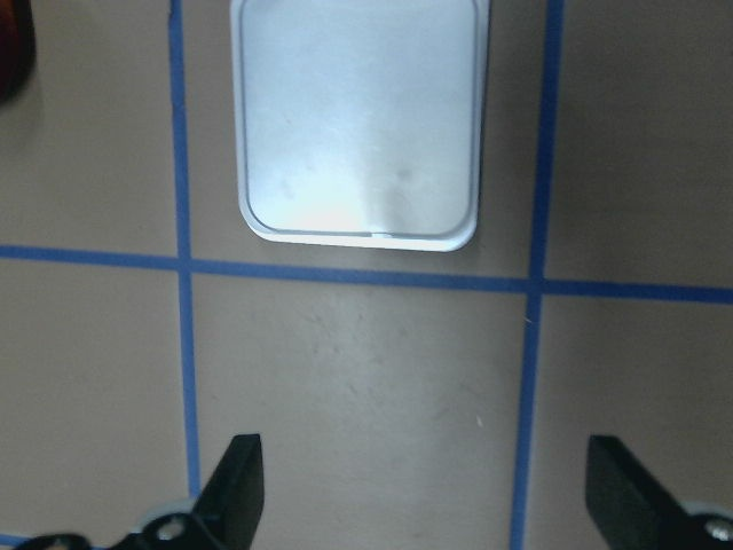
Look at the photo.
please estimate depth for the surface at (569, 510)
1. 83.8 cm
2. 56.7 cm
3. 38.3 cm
3.
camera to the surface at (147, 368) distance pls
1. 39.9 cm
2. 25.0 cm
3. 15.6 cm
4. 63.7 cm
1.
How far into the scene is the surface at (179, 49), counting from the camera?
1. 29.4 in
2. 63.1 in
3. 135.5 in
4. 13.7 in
4.
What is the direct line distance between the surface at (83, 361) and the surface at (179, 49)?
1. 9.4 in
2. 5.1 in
1.
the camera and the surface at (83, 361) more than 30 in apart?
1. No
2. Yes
1.
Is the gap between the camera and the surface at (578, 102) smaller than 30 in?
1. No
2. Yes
2.
